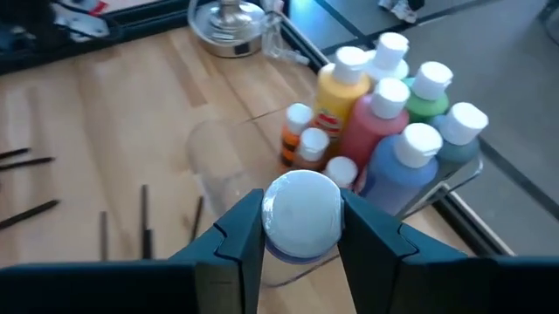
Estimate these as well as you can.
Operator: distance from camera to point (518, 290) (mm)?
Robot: About 36 mm.
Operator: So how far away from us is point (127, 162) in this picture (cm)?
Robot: About 37.2 cm.
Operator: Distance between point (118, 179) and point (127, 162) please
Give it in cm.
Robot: About 2.5 cm.
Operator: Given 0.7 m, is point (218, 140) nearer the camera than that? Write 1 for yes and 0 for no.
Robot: 1
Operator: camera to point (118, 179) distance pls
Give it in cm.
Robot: About 35.8 cm.
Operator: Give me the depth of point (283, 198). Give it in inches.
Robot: About 3.5 in.
